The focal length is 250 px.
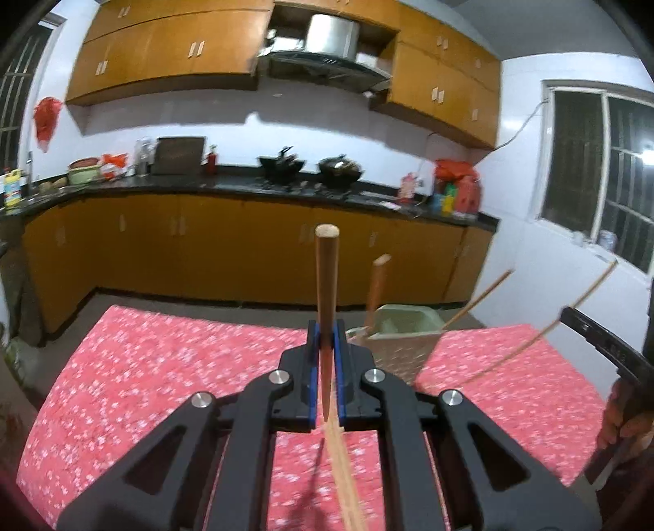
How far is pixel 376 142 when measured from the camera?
1.83 meters

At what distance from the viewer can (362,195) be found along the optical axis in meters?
1.72

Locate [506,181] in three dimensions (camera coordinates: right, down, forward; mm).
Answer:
(1499, -702, 1602)

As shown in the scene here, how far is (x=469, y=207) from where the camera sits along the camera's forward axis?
1.84m

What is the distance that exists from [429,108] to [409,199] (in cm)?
79.2

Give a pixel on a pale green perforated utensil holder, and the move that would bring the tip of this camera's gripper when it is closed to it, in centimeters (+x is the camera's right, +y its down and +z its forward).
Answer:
(403, 339), offset (9.7, 5.6, 16.4)

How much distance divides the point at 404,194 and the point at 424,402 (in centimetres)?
208.8

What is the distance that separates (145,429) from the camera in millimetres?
210

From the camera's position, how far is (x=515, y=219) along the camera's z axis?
154.4cm

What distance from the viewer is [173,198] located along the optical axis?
1163 mm

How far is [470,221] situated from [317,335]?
6.453 ft

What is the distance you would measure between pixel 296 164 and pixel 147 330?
130.9 cm

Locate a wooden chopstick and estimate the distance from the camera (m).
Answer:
[327, 286], 0.091 m

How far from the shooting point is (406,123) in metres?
1.80

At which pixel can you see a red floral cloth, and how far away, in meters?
[163, 367], 0.316 meters

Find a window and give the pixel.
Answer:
(601, 163)

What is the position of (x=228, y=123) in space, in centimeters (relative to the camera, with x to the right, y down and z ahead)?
(-71.9, -105.4, 153.4)

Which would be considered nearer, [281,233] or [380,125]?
[281,233]

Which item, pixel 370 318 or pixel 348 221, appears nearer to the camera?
pixel 370 318

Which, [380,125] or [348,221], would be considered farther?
[380,125]

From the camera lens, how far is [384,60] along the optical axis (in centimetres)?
138.9

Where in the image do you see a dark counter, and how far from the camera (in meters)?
(245, 191), 1.253 meters
